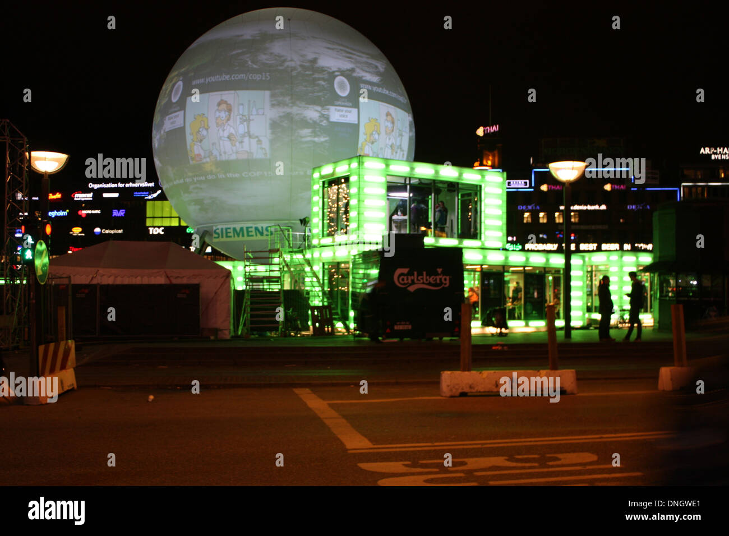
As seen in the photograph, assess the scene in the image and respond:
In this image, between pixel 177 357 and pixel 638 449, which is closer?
pixel 638 449

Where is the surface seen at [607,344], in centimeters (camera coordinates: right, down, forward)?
(640, 202, 1919)

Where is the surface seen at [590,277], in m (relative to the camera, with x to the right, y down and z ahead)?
(10.28, 0.45, 33.09)

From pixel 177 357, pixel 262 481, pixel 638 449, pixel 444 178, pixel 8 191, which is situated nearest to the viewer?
pixel 262 481

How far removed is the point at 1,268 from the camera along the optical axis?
2450 centimetres

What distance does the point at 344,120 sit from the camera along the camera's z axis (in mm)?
33000

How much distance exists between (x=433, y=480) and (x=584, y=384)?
8.26 metres

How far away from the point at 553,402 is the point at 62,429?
6.77m

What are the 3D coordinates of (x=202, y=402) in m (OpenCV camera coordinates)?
(-2.48, 2.06, 11.15)

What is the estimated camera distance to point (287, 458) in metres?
6.88

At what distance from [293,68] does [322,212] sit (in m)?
7.40

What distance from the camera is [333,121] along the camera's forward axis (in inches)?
1289

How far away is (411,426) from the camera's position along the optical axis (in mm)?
8750

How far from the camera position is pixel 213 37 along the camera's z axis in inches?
1379

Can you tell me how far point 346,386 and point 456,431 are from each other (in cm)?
531

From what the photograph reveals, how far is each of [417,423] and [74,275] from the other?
17662 millimetres

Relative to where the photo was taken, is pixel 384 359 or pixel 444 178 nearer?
pixel 384 359

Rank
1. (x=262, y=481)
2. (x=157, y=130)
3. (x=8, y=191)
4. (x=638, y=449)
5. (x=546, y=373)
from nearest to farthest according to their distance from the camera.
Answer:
1. (x=262, y=481)
2. (x=638, y=449)
3. (x=546, y=373)
4. (x=8, y=191)
5. (x=157, y=130)

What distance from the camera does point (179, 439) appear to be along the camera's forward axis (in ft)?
26.0

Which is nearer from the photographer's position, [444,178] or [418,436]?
[418,436]

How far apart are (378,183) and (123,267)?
9.58 metres

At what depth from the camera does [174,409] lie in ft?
34.0
